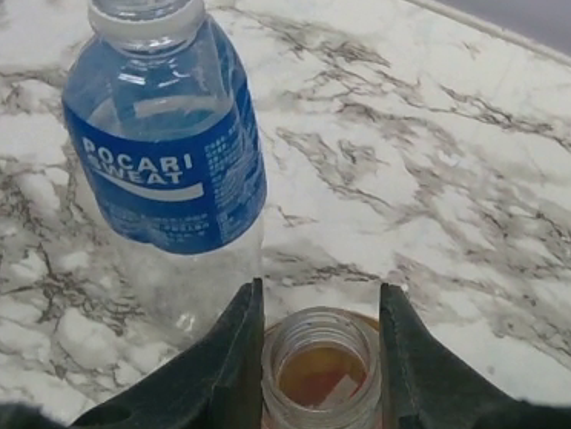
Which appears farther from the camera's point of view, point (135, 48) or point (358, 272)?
point (358, 272)

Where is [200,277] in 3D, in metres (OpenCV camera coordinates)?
(-0.036, 0.027, 0.267)

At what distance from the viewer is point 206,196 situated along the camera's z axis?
20.9 centimetres

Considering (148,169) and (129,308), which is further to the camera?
(129,308)

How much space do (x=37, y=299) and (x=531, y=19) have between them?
389mm

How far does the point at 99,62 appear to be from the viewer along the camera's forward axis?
0.19 meters

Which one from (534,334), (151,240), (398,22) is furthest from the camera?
(398,22)

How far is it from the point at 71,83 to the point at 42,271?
0.18 meters

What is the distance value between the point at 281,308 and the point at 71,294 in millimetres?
114

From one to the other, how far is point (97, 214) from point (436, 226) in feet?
0.66

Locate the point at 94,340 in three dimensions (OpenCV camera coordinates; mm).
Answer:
(-99, 66, 326)

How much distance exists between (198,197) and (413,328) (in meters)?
0.11

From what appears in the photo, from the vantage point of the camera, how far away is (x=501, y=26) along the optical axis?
1.493 feet

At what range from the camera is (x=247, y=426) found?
0.10 metres

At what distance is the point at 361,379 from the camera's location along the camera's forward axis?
0.14m

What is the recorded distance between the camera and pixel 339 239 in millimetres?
355

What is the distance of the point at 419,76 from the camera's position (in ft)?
1.40

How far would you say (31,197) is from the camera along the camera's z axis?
37.4 cm

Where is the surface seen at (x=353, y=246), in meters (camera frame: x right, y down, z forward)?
(0.041, 0.019, 0.353)

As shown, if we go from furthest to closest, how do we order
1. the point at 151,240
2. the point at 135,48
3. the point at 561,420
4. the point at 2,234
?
the point at 2,234, the point at 151,240, the point at 135,48, the point at 561,420

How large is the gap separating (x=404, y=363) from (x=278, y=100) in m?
0.34

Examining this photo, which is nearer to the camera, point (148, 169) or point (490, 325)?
point (148, 169)

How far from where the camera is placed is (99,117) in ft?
0.62
